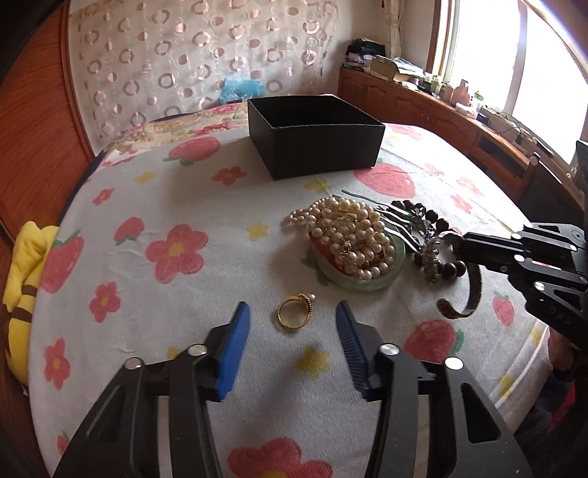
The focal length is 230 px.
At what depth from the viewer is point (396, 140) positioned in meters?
0.318

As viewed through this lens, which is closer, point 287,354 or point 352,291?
point 287,354

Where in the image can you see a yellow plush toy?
(21, 294)

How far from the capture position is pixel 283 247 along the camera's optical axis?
0.167m

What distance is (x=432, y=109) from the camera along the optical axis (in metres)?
1.052

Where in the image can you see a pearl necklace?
(348, 234)

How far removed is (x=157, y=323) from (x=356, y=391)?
129 mm

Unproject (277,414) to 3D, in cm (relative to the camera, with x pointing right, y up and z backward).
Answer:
(-0.8, -8.7, -9.7)

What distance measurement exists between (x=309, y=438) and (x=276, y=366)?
0.047m

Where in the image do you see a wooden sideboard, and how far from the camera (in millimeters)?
(459,117), 889 millimeters

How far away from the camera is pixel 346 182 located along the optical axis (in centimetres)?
22.4

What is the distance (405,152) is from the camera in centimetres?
29.1

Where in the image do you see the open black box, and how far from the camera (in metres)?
(316, 147), 0.203 metres

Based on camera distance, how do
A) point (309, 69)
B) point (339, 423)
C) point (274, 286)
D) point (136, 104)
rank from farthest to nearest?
point (309, 69) > point (136, 104) > point (274, 286) > point (339, 423)

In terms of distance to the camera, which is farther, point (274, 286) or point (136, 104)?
point (136, 104)

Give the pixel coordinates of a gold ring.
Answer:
(294,312)

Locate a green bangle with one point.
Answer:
(364, 283)

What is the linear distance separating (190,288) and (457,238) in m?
0.194

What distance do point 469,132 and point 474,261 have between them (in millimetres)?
1355

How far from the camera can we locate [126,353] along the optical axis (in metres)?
0.106

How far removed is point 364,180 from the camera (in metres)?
0.230

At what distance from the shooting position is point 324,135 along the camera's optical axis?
19.4 centimetres

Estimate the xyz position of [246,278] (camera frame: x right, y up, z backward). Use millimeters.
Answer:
(-32, -19, -150)
